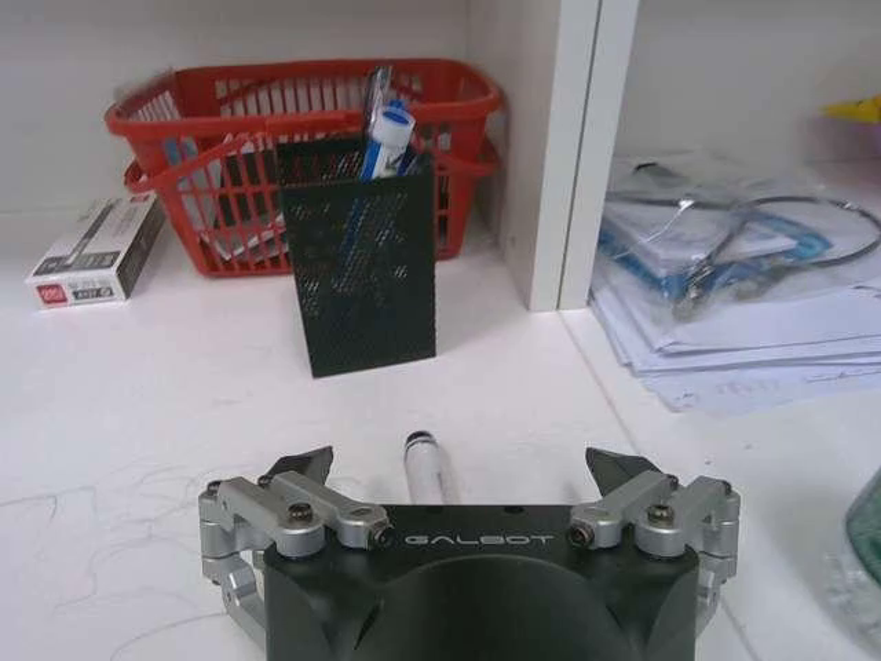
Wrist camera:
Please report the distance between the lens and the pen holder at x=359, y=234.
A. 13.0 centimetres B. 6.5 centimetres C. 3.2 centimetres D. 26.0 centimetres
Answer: D
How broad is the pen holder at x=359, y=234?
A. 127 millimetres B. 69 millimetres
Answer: B
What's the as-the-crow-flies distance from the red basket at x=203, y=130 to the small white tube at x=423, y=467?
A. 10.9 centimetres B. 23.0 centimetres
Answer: B
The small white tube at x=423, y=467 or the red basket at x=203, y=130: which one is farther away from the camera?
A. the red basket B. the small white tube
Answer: A
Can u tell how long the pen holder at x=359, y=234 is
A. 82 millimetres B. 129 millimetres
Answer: B
